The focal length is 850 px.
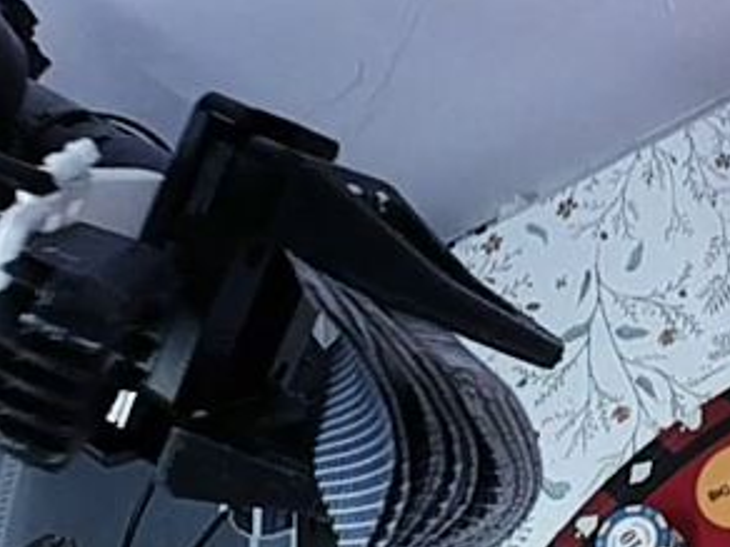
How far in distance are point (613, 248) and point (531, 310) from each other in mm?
72

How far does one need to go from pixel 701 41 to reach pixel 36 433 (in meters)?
0.621

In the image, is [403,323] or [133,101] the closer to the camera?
[403,323]

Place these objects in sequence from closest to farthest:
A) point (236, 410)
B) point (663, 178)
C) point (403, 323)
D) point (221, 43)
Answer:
point (403, 323), point (236, 410), point (663, 178), point (221, 43)

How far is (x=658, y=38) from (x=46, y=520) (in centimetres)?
69.7

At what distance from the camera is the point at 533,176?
0.707 meters

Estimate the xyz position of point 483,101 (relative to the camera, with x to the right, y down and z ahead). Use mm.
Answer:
(93, -135, 656)

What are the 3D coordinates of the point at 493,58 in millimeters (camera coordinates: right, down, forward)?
(98, -164, 631)

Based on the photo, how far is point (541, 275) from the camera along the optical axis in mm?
597

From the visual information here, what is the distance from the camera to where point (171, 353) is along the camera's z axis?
202mm

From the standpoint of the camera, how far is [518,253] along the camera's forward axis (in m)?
0.623

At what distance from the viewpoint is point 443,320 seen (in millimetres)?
195

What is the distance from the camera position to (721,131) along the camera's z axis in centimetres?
57.4

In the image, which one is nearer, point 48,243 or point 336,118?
point 48,243

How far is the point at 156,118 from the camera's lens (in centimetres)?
66.3

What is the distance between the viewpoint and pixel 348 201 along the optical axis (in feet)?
0.629

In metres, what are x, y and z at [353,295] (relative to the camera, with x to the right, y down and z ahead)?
(-0.002, 0.005, 0.189)

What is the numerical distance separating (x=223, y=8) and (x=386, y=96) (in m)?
0.144

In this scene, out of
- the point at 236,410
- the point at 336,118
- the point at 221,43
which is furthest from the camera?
the point at 336,118

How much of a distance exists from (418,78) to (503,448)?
519 mm

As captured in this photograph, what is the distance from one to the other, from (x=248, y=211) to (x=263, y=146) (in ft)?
0.051

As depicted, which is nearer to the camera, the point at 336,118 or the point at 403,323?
the point at 403,323

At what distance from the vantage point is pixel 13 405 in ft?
0.410
